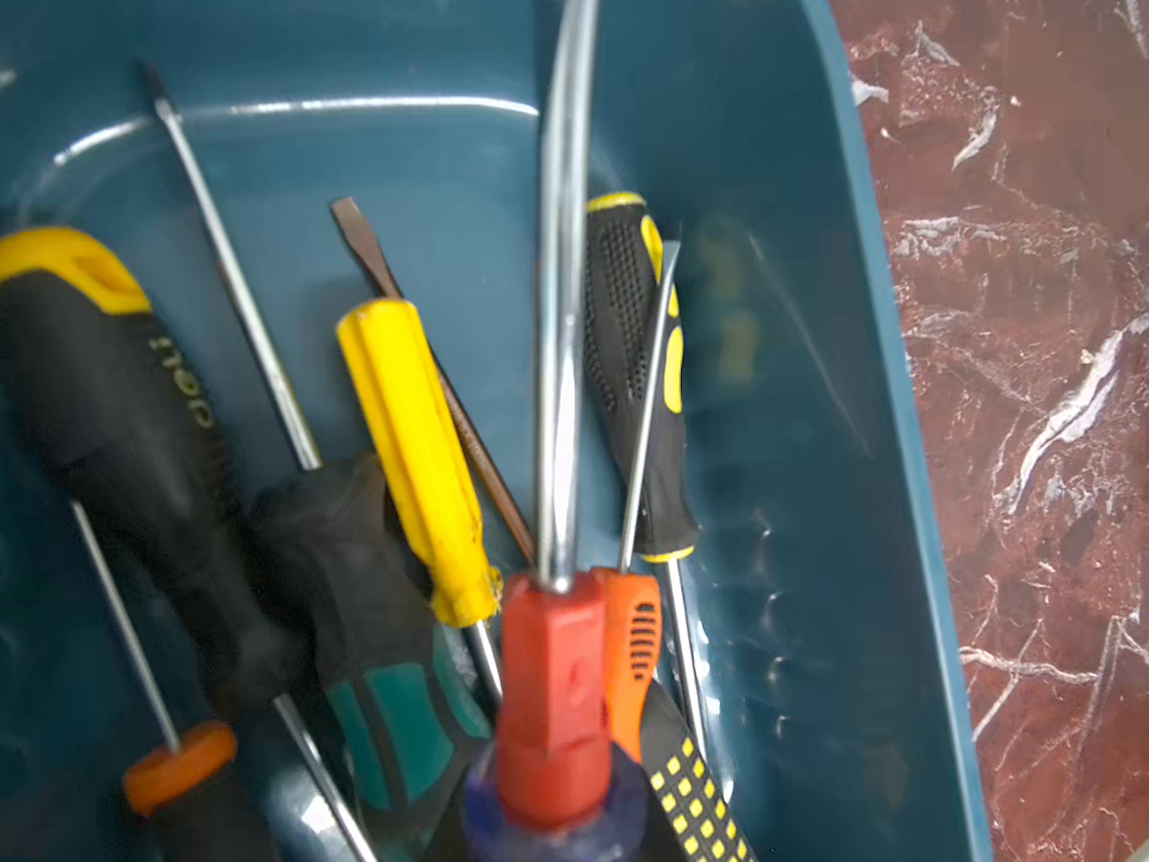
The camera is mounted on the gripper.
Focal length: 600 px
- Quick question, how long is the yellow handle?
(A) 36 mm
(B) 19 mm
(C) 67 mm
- C
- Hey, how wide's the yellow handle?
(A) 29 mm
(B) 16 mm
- B
